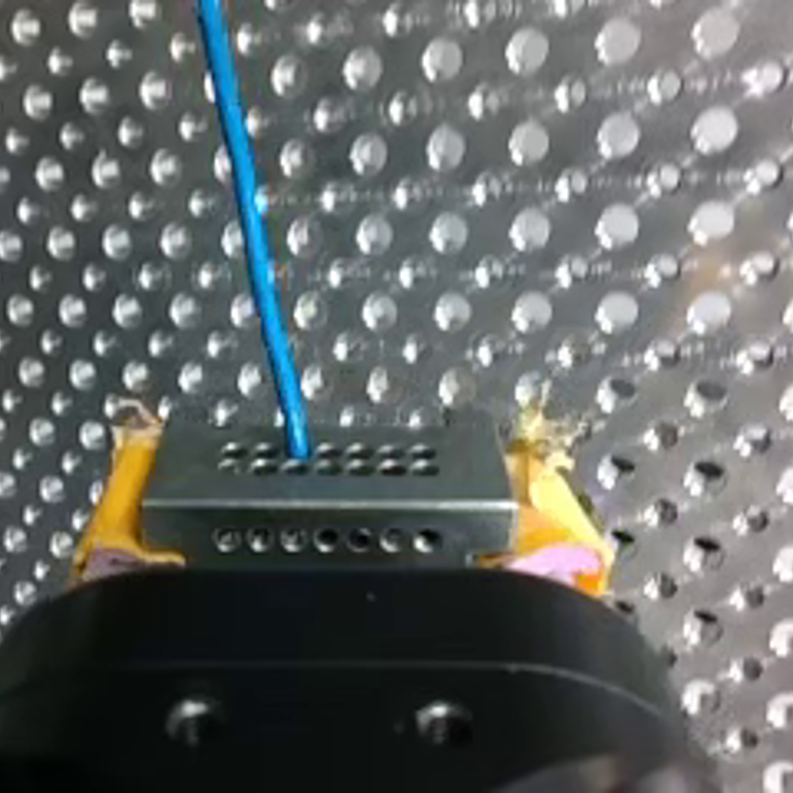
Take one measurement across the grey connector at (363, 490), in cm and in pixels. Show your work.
True span: about 4.1 cm
Edge pixels: (139, 496), (509, 487)
Span in the image = sqrt((509 - 139)^2 + (496 - 487)^2) = 370 px
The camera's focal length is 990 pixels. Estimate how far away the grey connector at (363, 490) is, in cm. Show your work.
Distance = focal length * true span / span in the image = 990 * 4.1 / 370 = 11.0 cm
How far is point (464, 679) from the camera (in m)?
0.08
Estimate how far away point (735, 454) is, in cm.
23.2
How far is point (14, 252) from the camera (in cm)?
30.4
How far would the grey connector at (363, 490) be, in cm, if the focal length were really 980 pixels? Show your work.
Distance = focal length * true span / span in the image = 980 * 4.1 / 370 = 10.9 cm
